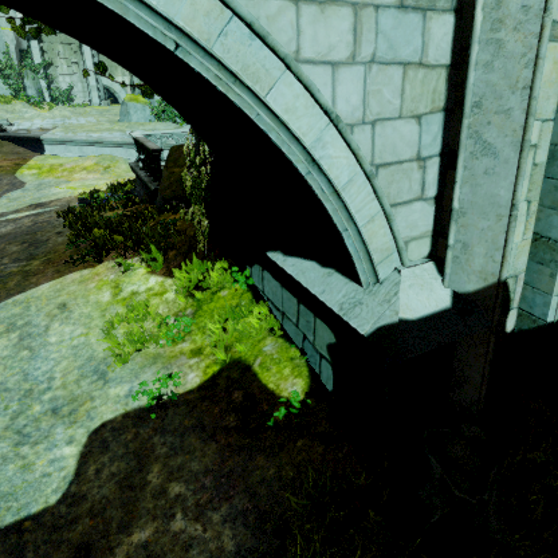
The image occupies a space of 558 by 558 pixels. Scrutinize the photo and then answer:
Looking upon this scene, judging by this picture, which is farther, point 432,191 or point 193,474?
point 193,474

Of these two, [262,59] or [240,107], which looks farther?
[240,107]

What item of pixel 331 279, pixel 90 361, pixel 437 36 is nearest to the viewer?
pixel 437 36

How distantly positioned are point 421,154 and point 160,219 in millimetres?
6698

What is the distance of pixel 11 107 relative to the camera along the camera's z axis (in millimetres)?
28623

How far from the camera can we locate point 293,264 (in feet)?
17.8

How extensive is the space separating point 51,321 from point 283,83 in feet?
19.8

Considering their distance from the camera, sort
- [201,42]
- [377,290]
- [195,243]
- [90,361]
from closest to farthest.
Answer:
[201,42], [377,290], [90,361], [195,243]

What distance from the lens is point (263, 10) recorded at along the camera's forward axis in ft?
9.26

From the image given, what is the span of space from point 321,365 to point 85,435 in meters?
2.94

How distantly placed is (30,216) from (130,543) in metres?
11.3

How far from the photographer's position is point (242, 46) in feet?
9.34

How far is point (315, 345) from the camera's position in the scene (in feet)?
17.8

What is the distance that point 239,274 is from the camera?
7216mm

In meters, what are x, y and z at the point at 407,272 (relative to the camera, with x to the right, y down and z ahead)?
(1.31, -0.08, 4.27)

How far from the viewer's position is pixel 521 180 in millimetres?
3602

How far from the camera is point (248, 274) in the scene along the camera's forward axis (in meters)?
7.09

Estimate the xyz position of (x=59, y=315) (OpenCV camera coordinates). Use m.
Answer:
(-3.56, 0.55, 7.43)

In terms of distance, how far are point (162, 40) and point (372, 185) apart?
80.7 inches

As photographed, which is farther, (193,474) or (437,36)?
(193,474)

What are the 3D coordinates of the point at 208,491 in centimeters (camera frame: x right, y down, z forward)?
(-69, 213, 471)

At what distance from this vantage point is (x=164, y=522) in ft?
14.9

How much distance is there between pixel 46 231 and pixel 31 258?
2001mm
